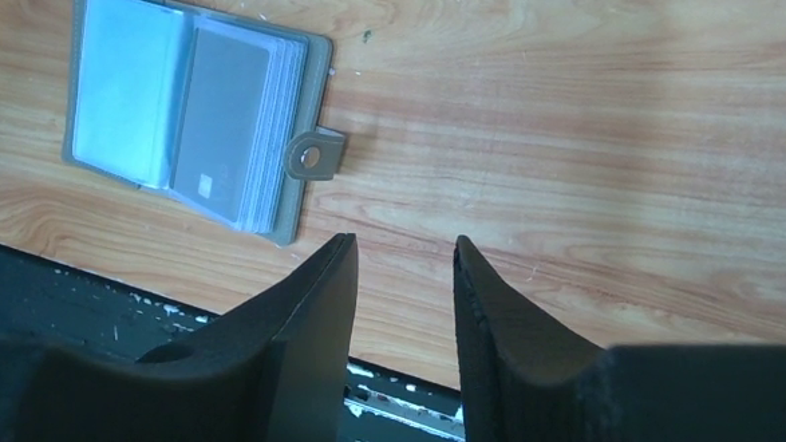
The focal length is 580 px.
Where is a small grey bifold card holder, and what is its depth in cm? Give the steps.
Location: (197, 82)
Endpoints: (178, 198), (221, 14)
Size in the image = √((221 - 178)² + (198 - 14)²) = 189 px
Physical size ≈ 9.7 cm
Depth = focal length · physical size / size in the image = 580 · 9.7 / 189 = 29.8 cm
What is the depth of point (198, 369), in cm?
6.2
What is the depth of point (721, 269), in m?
0.216
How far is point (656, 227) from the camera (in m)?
0.224
